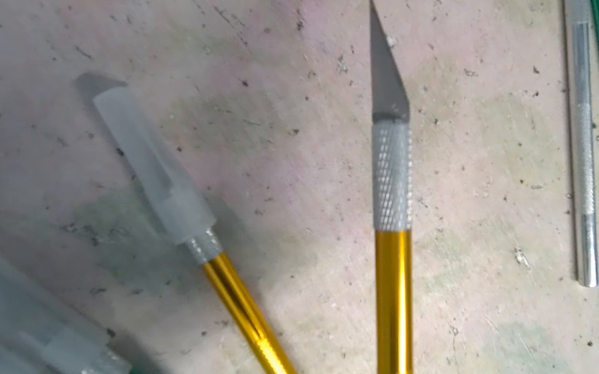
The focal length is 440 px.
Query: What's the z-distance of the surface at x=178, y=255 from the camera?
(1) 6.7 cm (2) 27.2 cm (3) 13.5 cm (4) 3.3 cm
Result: (3) 13.5 cm
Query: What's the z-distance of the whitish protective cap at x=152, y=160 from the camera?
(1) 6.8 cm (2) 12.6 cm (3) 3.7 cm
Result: (2) 12.6 cm
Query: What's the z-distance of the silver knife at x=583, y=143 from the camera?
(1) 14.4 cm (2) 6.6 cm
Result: (1) 14.4 cm
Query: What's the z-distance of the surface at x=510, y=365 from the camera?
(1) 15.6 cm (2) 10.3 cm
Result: (1) 15.6 cm
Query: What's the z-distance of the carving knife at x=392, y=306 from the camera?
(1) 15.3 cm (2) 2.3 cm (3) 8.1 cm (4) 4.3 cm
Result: (3) 8.1 cm
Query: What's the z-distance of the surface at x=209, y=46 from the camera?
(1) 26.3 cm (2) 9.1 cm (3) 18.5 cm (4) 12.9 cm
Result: (4) 12.9 cm
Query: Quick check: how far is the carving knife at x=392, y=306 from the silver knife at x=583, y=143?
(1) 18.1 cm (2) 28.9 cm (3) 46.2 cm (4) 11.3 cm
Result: (4) 11.3 cm
